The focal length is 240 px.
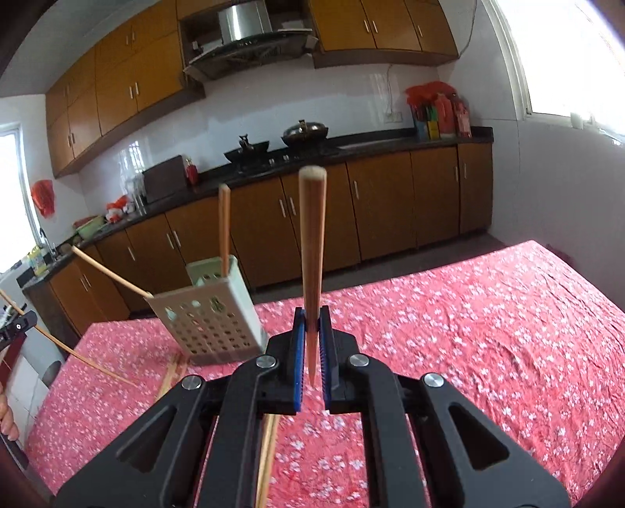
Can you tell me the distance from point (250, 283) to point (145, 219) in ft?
2.726

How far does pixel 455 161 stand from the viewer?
1.307m

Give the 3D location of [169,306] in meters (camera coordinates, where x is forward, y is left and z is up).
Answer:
(0.262, 0.180, -0.066)

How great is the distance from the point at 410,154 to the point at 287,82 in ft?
3.521

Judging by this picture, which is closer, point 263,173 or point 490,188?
point 263,173

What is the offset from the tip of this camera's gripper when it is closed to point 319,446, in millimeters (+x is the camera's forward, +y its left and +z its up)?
(62, -7, -163)

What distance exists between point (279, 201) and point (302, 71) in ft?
3.645

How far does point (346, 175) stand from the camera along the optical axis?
51.77 inches

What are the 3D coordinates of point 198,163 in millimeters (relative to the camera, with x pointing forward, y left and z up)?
(1684, 912, 724)

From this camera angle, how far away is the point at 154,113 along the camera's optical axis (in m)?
1.303

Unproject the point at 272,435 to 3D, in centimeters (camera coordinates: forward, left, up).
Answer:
(20.9, 4.4, -20.0)

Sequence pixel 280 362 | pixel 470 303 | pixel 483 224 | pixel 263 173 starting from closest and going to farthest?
1. pixel 280 362
2. pixel 470 303
3. pixel 263 173
4. pixel 483 224

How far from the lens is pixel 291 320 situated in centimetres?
38.4

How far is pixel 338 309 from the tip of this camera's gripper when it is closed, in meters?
0.269

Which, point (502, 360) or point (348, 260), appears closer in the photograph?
point (502, 360)

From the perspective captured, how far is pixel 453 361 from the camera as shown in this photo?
24.4cm

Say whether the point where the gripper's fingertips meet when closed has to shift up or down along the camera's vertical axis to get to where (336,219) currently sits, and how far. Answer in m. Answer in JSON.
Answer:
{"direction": "up", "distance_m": 0.241}

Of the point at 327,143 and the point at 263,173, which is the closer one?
the point at 263,173

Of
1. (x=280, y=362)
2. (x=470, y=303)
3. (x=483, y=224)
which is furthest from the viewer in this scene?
(x=483, y=224)

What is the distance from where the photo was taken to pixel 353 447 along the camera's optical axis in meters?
0.184

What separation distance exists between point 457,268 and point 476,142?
144.2 cm

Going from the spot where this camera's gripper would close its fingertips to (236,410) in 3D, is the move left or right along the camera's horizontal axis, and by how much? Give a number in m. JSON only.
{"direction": "left", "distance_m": 0.022}

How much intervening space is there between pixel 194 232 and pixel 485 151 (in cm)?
205.1

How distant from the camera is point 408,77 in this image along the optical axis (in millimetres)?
1514

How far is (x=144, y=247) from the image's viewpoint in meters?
1.345

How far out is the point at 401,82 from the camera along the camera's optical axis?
1.538 metres

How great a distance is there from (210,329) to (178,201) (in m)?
1.259
